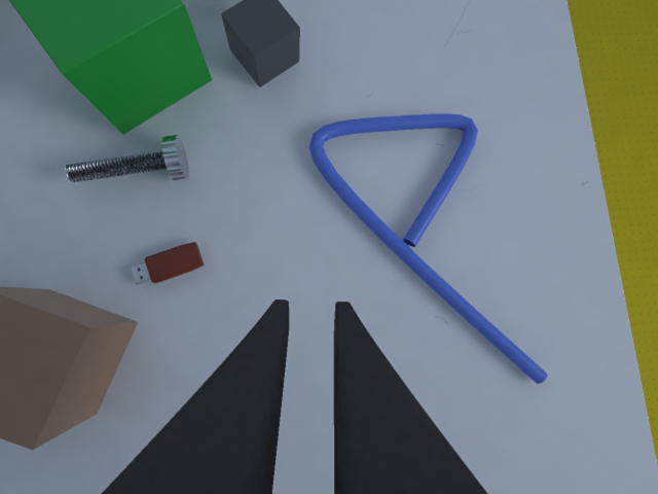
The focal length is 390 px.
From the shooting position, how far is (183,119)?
0.181 metres

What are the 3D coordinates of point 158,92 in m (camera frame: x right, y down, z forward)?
(-0.074, -0.067, 0.168)

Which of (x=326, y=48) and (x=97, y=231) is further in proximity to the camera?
(x=326, y=48)

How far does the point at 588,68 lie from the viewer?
124.4 cm

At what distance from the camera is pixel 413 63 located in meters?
0.196

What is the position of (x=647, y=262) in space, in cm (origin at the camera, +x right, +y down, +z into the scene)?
(95.9, 4.8, 116.4)

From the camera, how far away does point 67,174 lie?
0.524 feet

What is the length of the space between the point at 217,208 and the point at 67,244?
2.58 inches

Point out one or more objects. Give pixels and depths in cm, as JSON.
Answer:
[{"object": "plug", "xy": [168, 263], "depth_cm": 16.6}, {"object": "cube", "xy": [55, 362], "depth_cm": 12.4}, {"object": "bolt", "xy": [136, 164], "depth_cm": 16.3}, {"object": "block", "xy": [262, 38], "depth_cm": 16.4}]

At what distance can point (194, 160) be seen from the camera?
0.586 ft

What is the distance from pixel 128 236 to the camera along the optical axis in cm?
17.1

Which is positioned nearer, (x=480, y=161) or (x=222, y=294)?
(x=222, y=294)

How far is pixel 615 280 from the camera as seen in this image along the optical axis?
7.44 inches

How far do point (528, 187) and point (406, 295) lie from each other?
8.3cm

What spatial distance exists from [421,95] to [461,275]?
0.092m

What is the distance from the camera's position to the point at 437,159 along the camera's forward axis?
190mm

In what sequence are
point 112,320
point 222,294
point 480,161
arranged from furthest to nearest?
point 480,161 → point 222,294 → point 112,320

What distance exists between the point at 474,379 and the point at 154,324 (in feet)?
0.473
